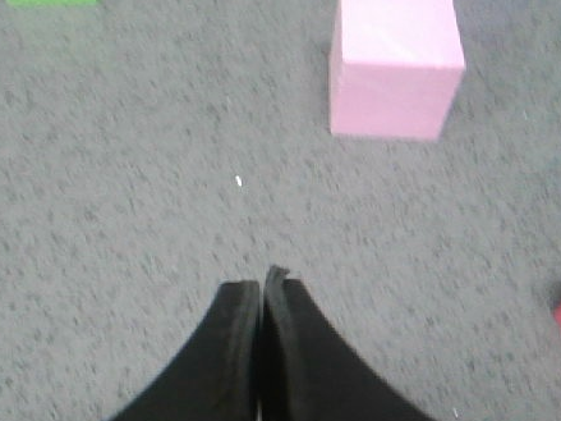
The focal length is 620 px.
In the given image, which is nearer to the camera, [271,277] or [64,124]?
[271,277]

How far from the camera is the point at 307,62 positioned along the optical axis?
40.1 cm

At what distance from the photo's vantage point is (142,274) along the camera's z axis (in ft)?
1.04

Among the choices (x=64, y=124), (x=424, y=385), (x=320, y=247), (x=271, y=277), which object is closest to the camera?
(x=271, y=277)

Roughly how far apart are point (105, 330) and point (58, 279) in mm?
38

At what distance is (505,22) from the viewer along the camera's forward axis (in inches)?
16.77

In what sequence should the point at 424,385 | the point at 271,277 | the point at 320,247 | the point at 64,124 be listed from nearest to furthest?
the point at 271,277 → the point at 424,385 → the point at 320,247 → the point at 64,124

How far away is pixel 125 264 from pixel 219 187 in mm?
66

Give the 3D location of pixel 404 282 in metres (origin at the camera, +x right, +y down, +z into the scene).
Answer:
(0.062, 0.036, 0.320)

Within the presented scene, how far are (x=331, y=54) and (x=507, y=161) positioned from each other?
4.72 inches

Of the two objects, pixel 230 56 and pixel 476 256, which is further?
pixel 230 56

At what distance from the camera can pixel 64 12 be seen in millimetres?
418

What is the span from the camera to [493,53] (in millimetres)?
410

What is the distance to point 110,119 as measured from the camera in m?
0.37

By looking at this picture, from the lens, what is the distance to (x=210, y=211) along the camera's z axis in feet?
1.11

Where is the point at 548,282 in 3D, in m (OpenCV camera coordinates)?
(0.134, 0.035, 0.323)

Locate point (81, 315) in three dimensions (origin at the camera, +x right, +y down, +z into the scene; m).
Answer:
(-0.096, 0.050, 0.303)

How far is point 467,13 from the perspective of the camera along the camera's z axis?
0.43 m

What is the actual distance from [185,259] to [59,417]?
0.09 m

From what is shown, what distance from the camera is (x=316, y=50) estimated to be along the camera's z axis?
40.7 cm

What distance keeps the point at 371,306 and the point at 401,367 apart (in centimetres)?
3.2

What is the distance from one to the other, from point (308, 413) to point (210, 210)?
26.8 centimetres

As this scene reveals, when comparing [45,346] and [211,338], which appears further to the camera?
[45,346]
